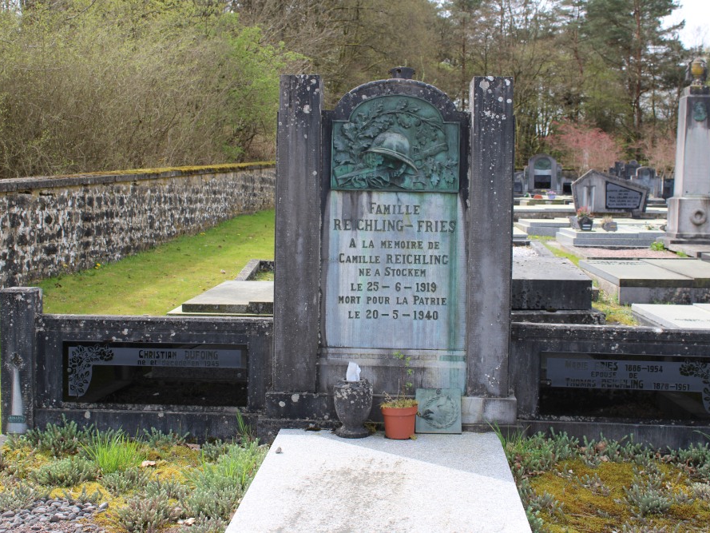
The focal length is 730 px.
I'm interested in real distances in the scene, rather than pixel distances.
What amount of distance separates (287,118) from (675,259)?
971cm

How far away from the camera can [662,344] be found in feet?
16.4

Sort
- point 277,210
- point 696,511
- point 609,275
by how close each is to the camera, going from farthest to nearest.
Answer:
point 609,275, point 277,210, point 696,511

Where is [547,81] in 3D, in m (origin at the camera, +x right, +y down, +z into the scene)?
(12.34, -11.88, 46.61)

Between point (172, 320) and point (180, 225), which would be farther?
point (180, 225)

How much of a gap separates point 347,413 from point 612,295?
689 centimetres

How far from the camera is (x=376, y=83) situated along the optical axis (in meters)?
4.96

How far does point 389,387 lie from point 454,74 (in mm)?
41727

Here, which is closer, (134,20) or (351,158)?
(351,158)

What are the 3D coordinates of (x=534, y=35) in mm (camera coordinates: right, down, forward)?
(11267, -14473, 45570)

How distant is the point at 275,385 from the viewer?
5.06 metres

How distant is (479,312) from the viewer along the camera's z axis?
16.3ft

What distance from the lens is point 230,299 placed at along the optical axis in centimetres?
778

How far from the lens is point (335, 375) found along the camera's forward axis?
5.07 m

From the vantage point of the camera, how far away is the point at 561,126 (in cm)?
4621

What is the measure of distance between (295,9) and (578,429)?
27279mm

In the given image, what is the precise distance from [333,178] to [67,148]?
9.99 meters

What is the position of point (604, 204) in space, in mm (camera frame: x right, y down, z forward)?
(7181, -1766, 20888)

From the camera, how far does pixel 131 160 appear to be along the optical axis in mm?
16376

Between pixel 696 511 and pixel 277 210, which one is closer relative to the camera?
pixel 696 511

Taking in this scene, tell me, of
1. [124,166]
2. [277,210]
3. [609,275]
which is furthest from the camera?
[124,166]

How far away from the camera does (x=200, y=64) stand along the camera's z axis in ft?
65.9

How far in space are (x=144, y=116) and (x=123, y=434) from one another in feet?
40.9
